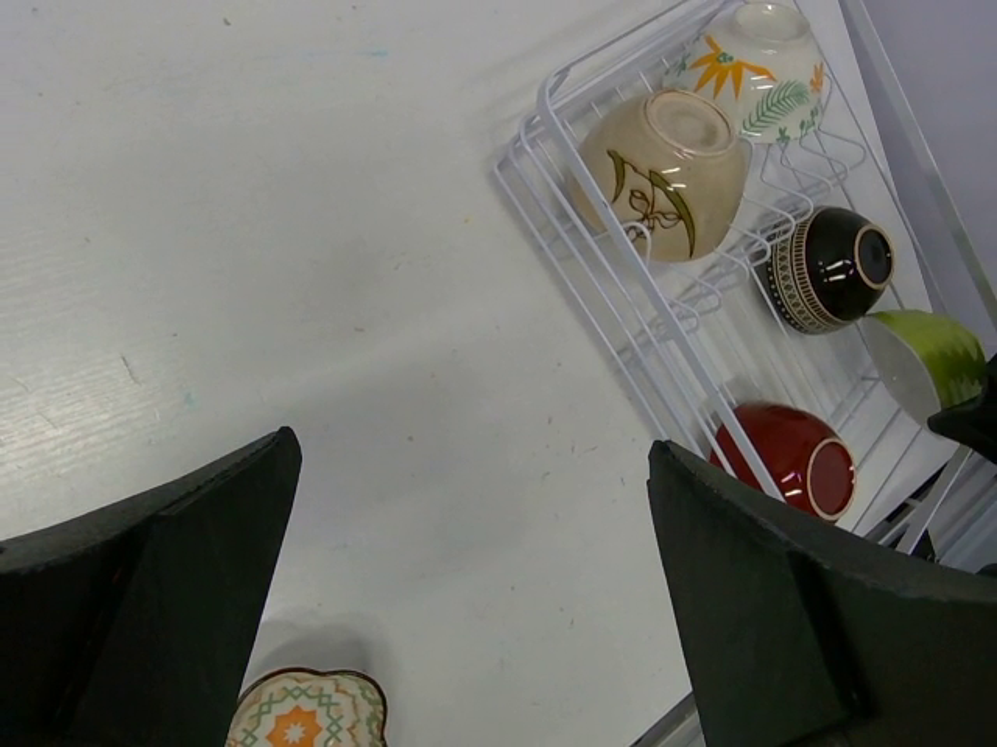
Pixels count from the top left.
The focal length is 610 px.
Prompt: After exchanging the two side halves of this picture, would the left half contain the leaf drawing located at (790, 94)?
Response: yes

Prompt: Should a hand pushing the leaf drawing toward the gripper rest on its left side, camera's view?
Response: no

